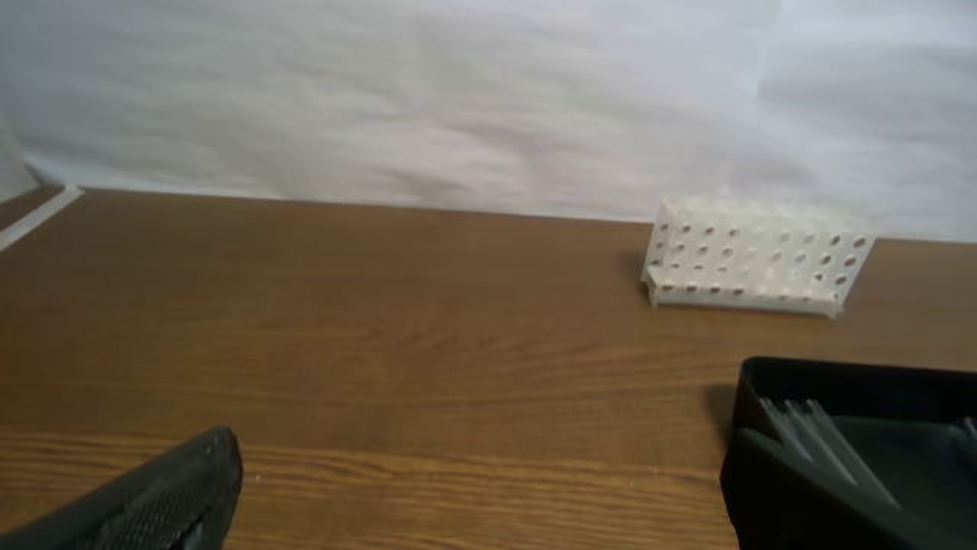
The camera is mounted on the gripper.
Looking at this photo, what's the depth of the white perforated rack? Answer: 438 mm or so.
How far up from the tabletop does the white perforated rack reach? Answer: I'd say 91 mm.
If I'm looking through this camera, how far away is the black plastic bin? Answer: Approximately 342 mm.
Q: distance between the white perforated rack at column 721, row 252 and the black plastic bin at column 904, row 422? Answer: The distance is about 176 mm.
